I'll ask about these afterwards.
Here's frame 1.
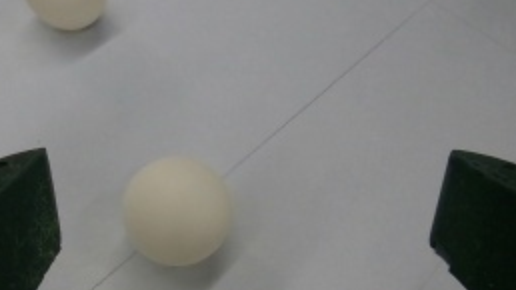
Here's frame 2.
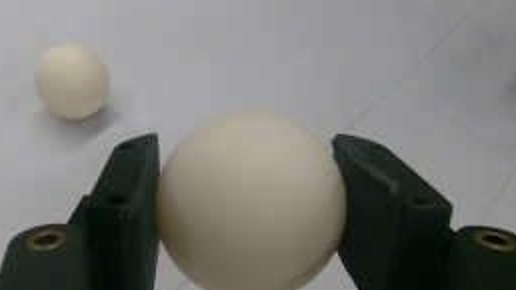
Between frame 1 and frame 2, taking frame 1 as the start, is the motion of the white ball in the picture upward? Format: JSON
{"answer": "yes"}

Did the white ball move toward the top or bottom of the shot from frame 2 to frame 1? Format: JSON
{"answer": "bottom"}

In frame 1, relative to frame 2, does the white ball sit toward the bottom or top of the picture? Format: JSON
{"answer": "bottom"}

